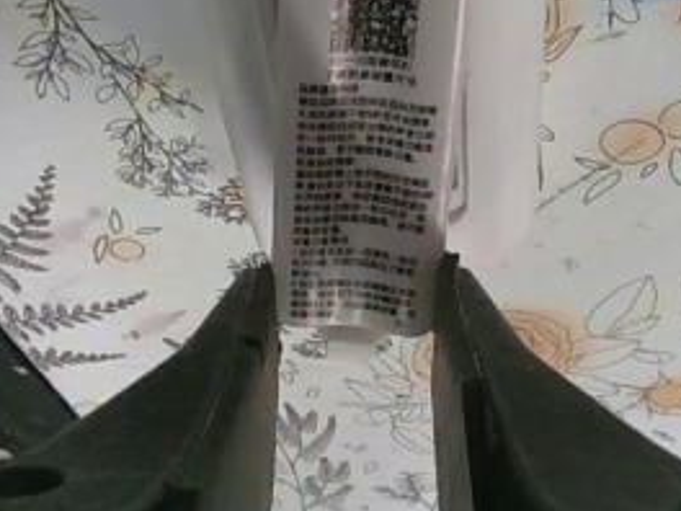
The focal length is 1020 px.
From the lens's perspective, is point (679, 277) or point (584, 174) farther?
point (679, 277)

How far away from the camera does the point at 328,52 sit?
12.6cm

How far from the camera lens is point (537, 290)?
222mm

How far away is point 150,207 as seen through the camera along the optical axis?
0.198 m

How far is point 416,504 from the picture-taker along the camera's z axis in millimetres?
319

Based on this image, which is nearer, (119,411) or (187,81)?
(119,411)

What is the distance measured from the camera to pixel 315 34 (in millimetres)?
124

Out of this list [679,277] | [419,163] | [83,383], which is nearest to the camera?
[419,163]

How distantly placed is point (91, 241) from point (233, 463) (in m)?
0.125

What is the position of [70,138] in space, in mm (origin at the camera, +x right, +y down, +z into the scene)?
(-48, -21, 182)

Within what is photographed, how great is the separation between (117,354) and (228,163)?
76mm

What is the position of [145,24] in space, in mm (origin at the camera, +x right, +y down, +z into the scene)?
(-31, -37, 159)

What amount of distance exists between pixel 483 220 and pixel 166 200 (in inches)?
2.45

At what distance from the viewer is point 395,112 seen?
0.432 feet

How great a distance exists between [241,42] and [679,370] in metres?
0.157

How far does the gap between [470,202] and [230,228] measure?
0.058 metres

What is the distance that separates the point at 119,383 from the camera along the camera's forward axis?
0.838 ft

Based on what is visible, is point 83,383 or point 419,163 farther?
point 83,383

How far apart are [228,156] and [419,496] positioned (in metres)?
0.164

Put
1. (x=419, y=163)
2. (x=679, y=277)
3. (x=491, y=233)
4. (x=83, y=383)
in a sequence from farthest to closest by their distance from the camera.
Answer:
(x=83, y=383) → (x=679, y=277) → (x=491, y=233) → (x=419, y=163)

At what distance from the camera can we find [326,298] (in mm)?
148

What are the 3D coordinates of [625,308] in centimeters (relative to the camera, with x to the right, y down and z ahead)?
(6.4, 1.2, 22.9)

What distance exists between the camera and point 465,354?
0.108 m
